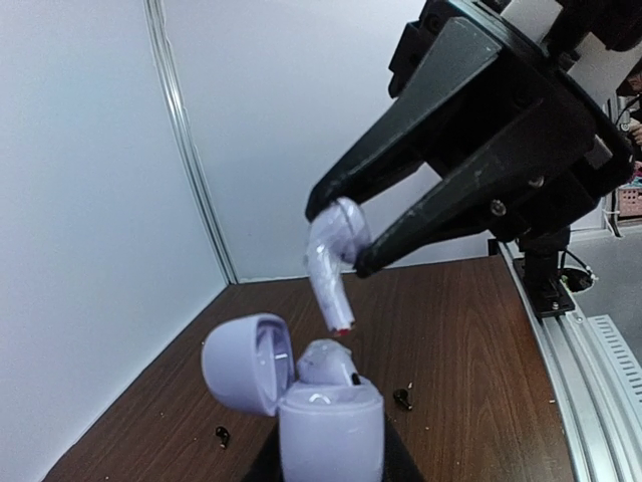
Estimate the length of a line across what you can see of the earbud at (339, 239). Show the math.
Physical span ≈ 2.8 cm
Endpoints: (323, 315), (348, 199)
Span in the image = √((348 − 323)² + (315 − 199)²) = 119 px
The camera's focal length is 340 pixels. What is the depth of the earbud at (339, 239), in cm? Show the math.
Depth = focal length × physical span ÷ span in the image = 340 × 2.8 ÷ 119 = 8.0 cm
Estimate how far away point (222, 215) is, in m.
0.91
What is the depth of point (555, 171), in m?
0.08
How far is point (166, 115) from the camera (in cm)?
77.4
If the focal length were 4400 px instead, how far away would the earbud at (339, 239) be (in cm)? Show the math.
Depth = focal length × physical span ÷ span in the image = 4400 × 2.8 ÷ 119 = 103.5 cm
